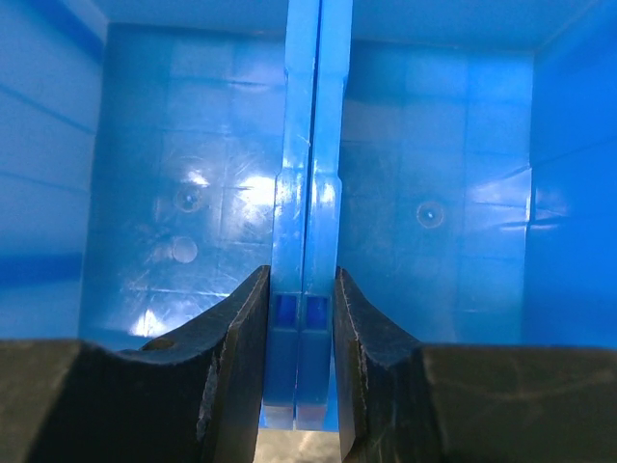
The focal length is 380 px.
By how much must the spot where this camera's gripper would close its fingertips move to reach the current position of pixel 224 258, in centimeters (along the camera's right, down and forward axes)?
(-5.3, 0.0, 9.2)

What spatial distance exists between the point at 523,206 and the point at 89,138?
0.918 ft

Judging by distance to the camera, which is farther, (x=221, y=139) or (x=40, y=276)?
(x=221, y=139)

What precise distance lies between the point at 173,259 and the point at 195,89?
0.111 m

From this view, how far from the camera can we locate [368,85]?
0.246 meters

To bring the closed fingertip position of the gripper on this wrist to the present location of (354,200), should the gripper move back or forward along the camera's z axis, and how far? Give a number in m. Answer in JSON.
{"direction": "forward", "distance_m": 0.092}

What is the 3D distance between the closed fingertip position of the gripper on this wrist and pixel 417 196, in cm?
12.5

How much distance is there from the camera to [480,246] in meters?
0.244

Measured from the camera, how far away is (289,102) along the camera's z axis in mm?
137

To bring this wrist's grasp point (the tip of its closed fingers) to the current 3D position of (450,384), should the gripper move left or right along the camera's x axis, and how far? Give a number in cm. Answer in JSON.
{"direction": "right", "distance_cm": 1.7}

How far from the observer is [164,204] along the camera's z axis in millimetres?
243

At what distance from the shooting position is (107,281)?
0.775ft

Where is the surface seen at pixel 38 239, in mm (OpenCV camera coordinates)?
(-146, 5, 197)

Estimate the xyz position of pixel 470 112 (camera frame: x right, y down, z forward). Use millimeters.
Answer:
(101, -77, 246)

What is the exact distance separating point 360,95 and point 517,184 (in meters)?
0.117

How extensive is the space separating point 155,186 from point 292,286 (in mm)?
152

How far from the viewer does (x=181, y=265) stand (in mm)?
240

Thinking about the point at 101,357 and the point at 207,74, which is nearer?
the point at 101,357

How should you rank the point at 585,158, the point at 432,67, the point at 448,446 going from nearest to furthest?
the point at 448,446 → the point at 585,158 → the point at 432,67

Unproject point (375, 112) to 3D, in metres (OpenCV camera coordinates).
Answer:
(0.038, -0.076, 0.245)

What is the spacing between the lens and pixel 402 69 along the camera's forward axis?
0.808ft

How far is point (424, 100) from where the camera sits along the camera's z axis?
0.246 m

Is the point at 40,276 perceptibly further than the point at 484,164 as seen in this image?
No

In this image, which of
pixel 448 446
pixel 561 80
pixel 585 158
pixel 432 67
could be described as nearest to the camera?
pixel 448 446

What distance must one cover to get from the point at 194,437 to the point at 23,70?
0.681 ft

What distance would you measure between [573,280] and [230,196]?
204 mm

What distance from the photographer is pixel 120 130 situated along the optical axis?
24.3cm
